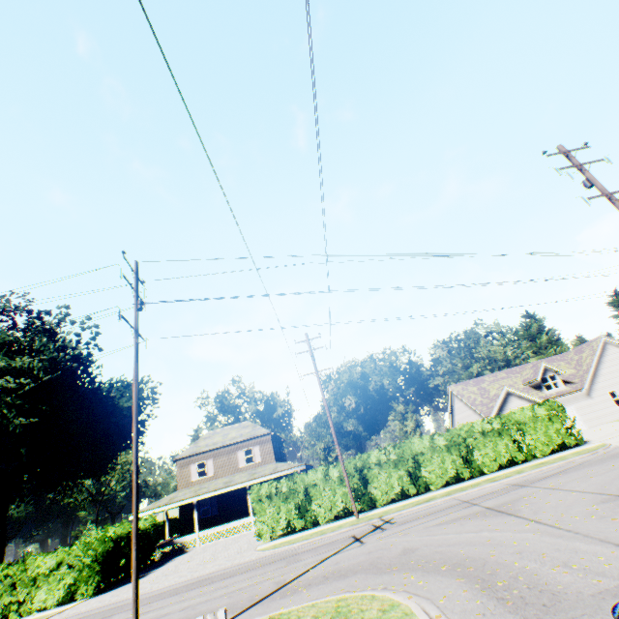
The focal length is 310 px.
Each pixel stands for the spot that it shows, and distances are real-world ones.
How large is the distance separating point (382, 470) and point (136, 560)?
15.9 meters

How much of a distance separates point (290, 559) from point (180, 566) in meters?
11.6

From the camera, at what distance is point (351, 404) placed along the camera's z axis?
68.2 meters

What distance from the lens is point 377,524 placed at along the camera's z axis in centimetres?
1531

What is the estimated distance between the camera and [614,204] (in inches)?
453

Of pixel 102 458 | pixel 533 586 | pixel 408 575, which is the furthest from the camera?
pixel 102 458

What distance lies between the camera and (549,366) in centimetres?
3216

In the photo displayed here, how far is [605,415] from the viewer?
30000 mm

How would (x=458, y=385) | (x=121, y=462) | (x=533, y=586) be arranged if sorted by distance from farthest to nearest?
(x=121, y=462) → (x=458, y=385) → (x=533, y=586)

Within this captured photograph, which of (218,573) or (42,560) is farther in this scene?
(42,560)

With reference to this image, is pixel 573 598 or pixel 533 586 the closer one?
pixel 573 598

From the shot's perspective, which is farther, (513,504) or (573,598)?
(513,504)

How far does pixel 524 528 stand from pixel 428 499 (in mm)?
9164

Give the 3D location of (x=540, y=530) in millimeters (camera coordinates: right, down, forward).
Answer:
(6364, 6097, 8539)

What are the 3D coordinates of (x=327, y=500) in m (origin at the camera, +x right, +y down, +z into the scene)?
(1.13, 12.03, 19.48)

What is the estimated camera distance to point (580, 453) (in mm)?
17625

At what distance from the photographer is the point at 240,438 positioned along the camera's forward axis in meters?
33.4

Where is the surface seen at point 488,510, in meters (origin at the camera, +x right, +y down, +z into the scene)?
(6.98, 7.81, 12.05)

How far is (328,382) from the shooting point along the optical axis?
7675 cm

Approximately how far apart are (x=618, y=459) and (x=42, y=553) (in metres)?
31.4

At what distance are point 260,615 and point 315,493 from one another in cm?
1205

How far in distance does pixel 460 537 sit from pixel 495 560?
2.64 meters

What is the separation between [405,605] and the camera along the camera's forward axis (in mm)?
6441
